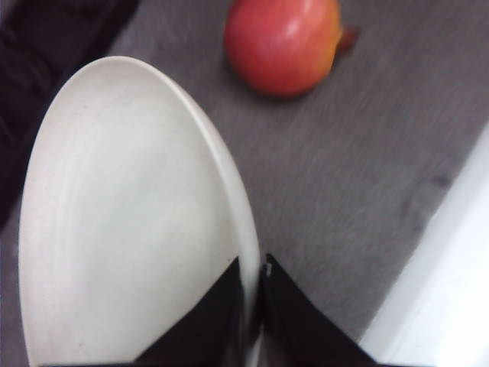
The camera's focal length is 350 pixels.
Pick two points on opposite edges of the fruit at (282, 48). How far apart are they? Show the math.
Physical span ≈ 8.3 cm
Edges: (225, 48), (345, 48)
Span in the image = 345 - 225 = 120 px
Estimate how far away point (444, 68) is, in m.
0.246
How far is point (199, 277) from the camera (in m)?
0.150
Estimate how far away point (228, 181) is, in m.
0.112
